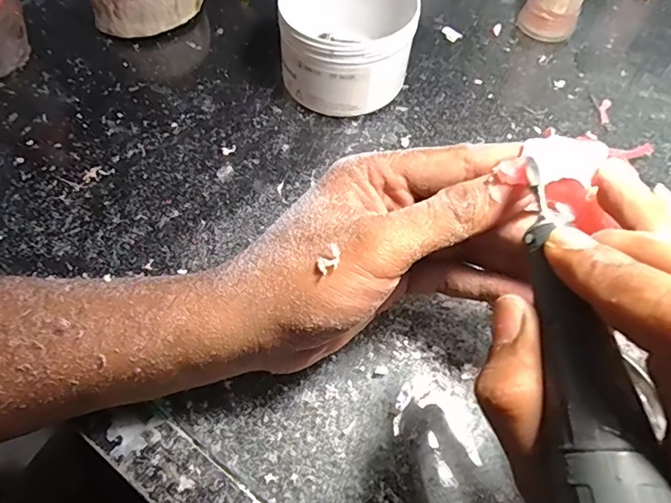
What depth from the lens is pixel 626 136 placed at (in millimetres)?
363

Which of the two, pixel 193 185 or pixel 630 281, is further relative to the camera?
pixel 193 185

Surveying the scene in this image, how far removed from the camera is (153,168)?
0.326 metres

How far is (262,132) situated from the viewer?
348 millimetres

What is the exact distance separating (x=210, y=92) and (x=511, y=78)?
22.6 cm

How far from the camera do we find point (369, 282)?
0.185 metres

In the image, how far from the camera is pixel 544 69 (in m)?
0.396

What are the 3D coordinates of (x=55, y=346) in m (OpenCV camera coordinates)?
(-0.114, 0.039, 0.190)

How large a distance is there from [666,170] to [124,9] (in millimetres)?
400

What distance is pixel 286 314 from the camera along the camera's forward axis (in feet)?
0.615

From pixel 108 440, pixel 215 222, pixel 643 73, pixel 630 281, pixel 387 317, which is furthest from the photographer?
pixel 643 73

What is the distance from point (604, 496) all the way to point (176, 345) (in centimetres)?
14.8

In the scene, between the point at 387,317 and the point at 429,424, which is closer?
the point at 429,424

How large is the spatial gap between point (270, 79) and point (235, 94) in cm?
2.9

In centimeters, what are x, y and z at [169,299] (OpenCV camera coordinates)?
(-6.8, 1.9, 19.6)

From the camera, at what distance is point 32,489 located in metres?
0.435

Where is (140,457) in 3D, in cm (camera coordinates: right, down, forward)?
(-9.7, 10.1, 23.3)

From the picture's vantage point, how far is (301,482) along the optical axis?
0.229 meters

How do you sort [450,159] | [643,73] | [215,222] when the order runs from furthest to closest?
1. [643,73]
2. [215,222]
3. [450,159]

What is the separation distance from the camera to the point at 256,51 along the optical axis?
38.5 cm

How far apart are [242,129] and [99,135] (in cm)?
10.0

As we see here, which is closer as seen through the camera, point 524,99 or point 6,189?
point 6,189

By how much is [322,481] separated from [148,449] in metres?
0.087
